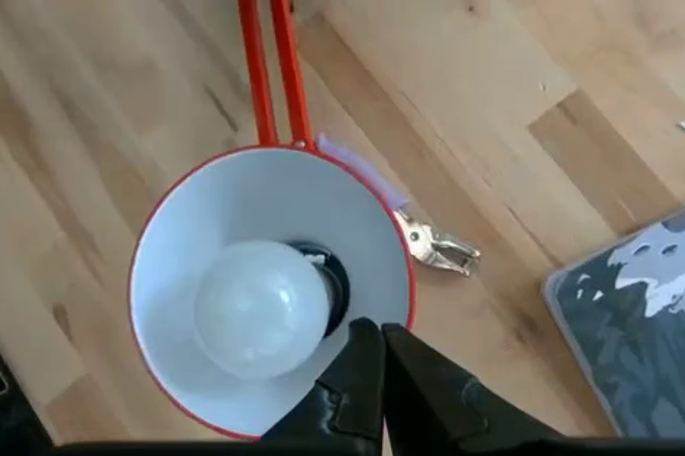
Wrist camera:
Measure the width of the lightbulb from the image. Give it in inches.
2
